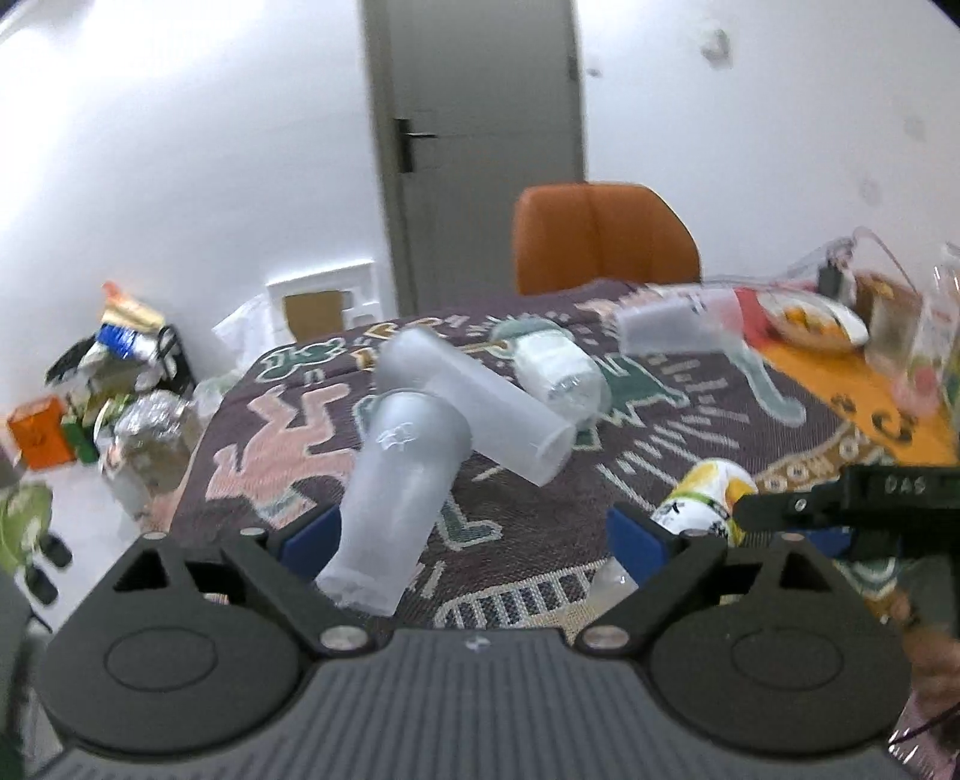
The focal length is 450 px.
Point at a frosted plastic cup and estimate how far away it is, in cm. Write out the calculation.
Position in the image: (414, 450)
Edge pixels: (348, 487), (437, 518)
Size in the image = sqrt((437 - 348)^2 + (518 - 487)^2) = 94 px
Physical size ≈ 6.3 cm
Distance from the camera = focal length * physical size / size in the image = 450 * 6.3 / 94 = 30.2 cm
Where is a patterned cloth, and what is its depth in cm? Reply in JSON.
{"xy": [511, 554], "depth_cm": 29.7}
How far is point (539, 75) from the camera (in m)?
1.471
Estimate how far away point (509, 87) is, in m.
1.479
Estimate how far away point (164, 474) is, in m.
1.126
